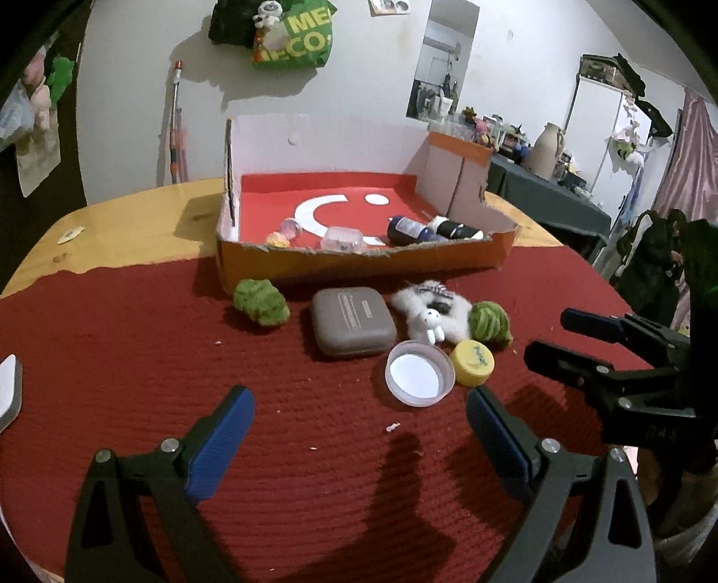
[request] Which is closer: the white-lined lid at pixel (x=418, y=372), the spot at pixel (x=501, y=238)?
[A] the spot at pixel (x=501, y=238)
[B] the white-lined lid at pixel (x=418, y=372)
[reply] B
[request] I want to know how far the white plush rabbit at pixel (x=433, y=314) is from the camera.
[A] 0.115 m
[B] 0.171 m
[reply] B
[request] What's the distance from my viewpoint to the yellow cap at pixel (x=474, y=362)?
[A] 0.525 m
[B] 0.352 m
[C] 0.237 m
[D] 0.159 m
[reply] D
[request] In terms of depth, which comes first from the camera: the spot at pixel (x=334, y=503) or the grey case at pixel (x=352, y=321)?
[A] the spot at pixel (x=334, y=503)
[B] the grey case at pixel (x=352, y=321)
[reply] A
[request] Work out whether the spot at pixel (x=351, y=492) or the spot at pixel (x=463, y=435) is the more distant one.
[A] the spot at pixel (x=351, y=492)
[B] the spot at pixel (x=463, y=435)
[reply] B
[request] What is the distance between the camera and the spot at pixel (x=431, y=97)?
[A] 1.091 m
[B] 0.779 m
[reply] A
